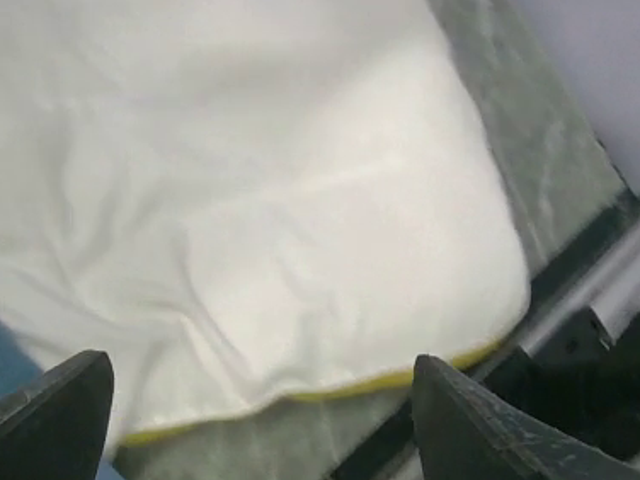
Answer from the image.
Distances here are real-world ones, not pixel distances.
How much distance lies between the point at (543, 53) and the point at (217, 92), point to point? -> 39 centimeters.
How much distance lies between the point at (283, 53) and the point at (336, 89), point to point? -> 4 centimeters.
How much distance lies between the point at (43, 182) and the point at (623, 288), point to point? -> 50 centimeters.
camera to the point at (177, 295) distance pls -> 31 centimeters.
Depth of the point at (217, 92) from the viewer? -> 36 centimeters.
